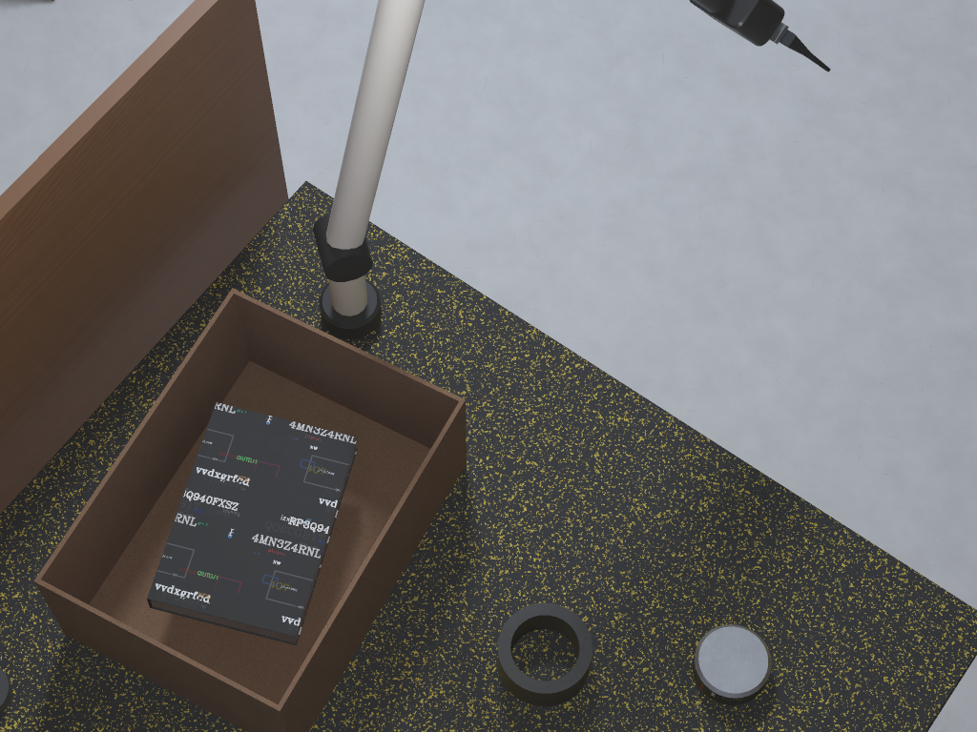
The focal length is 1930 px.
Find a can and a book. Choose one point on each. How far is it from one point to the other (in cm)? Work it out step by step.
Can: at (731, 664), depth: about 212.8 cm
Book: at (254, 523), depth: about 213.0 cm
Difference in the image plane: about 54.9 cm
Depth difference = 213.0 - 212.8 = 0.2 cm
Straight-line distance = sqrt(difference in the image plane^2 + depth difference^2) = sqrt(54.9^2 + 0.2^2) = 54.9 cm
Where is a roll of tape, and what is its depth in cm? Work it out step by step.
Location: (547, 621)
Edge pixels: (544, 603), (544, 705)
Apparent size = 705 - 603 = 102 px
Actual size: about 11.2 cm
Depth = focal length * actual size / apparent size = 1930 * 11.2 / 102 = 211.9 cm
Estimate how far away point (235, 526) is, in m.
2.128
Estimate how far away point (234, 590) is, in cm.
209.5
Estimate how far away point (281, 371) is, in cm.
231.0
